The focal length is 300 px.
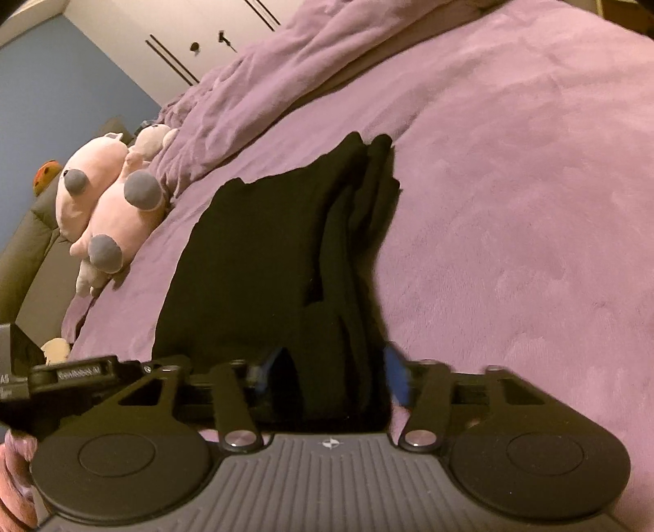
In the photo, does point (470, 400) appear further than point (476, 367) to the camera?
No

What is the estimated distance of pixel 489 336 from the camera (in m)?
0.126

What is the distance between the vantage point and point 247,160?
0.520 meters

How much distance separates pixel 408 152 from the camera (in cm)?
24.1

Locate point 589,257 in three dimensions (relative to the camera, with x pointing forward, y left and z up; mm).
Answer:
(107, -125, 10)

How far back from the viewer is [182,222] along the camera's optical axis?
1.756ft

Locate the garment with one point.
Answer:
(266, 254)

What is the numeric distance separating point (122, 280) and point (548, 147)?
87.8 cm

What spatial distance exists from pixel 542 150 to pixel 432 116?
0.122m

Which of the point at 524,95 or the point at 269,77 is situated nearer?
the point at 524,95

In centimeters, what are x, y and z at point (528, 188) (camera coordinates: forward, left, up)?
(15.1, -12.0, 5.4)

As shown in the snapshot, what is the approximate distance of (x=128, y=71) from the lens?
1.710 meters

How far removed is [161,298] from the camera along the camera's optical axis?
0.422 metres

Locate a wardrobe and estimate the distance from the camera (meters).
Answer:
(196, 37), 1.525 meters

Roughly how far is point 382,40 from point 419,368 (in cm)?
53.1

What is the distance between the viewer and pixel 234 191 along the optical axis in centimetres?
27.7

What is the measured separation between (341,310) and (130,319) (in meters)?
0.497

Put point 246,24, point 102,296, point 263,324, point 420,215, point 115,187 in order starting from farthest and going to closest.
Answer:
1. point 246,24
2. point 102,296
3. point 115,187
4. point 420,215
5. point 263,324

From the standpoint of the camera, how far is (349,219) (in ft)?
0.669
